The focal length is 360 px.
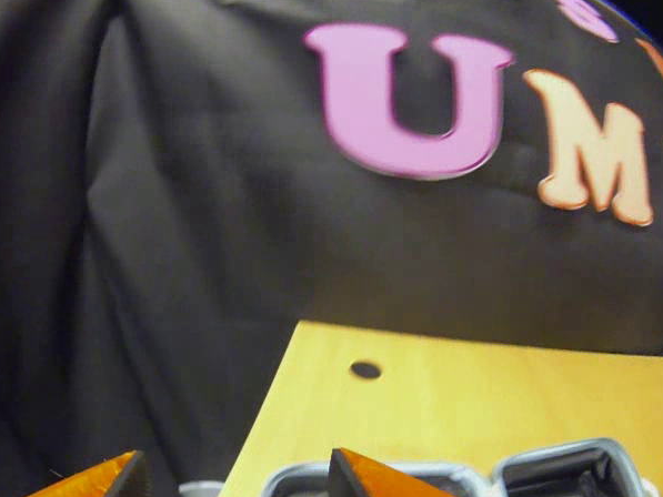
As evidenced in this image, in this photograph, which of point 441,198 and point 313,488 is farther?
point 441,198

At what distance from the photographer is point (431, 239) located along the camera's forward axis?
61.1 cm

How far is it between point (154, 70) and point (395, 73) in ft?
1.387

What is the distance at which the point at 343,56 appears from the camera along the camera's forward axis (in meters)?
0.516

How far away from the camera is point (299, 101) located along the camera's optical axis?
0.549 m

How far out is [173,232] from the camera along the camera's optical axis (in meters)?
0.611

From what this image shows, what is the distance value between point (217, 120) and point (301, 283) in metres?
0.371

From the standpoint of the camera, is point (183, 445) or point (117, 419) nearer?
point (117, 419)

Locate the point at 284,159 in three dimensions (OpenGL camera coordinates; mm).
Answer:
(-71, 173, -583)

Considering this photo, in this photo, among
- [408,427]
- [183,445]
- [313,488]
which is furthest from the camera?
[183,445]

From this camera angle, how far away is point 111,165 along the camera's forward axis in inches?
21.64

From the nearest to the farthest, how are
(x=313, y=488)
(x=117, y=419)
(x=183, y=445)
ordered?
(x=313, y=488) < (x=117, y=419) < (x=183, y=445)

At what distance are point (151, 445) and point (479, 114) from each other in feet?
3.422

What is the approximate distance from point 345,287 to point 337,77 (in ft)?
1.393

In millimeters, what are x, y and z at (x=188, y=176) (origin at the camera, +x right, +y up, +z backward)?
(-248, 156, -596)

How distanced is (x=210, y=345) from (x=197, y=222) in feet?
0.975

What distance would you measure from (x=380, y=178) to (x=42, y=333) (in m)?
0.635

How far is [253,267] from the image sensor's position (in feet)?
2.131

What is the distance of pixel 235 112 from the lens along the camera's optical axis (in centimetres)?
56.1

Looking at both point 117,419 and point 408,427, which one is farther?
point 117,419

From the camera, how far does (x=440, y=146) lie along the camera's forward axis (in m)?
0.545

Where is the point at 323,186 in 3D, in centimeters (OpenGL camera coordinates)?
(-1.0, 11.8, -59.5)

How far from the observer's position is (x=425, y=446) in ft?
1.281
